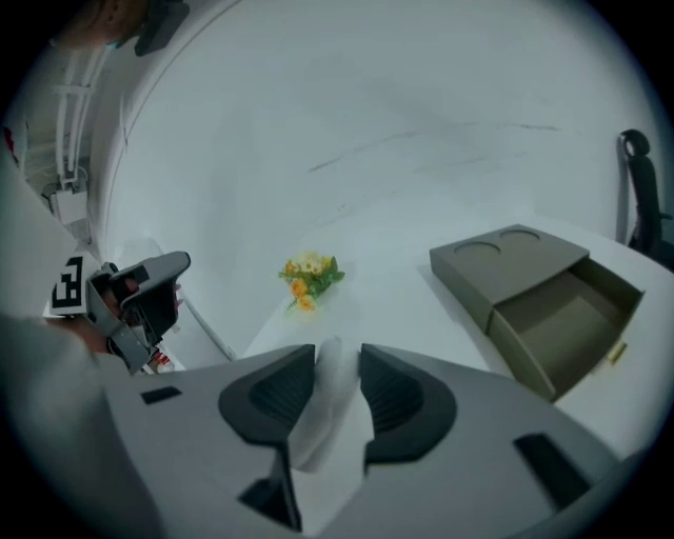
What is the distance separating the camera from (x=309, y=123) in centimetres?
34.3

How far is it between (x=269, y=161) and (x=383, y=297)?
48.3 cm

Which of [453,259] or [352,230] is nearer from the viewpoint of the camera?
[453,259]

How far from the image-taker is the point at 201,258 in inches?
24.23

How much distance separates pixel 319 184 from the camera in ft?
1.330

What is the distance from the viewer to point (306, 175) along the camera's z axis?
0.401m

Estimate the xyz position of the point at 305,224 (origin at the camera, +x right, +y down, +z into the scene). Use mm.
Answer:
(-93, -125, 457)

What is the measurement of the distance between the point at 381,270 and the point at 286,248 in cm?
30.6

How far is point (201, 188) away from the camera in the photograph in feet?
1.571

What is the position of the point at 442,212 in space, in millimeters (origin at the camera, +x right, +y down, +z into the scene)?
(279, -145, 365)

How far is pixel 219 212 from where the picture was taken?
1.646ft

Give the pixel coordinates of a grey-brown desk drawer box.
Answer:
(511,259)

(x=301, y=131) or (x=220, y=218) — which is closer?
(x=301, y=131)

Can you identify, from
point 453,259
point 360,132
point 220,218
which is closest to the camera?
point 453,259

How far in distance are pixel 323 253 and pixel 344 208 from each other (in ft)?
0.476

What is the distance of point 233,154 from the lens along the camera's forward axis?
16.07 inches

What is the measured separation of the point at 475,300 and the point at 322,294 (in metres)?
0.287

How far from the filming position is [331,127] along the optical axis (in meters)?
0.339
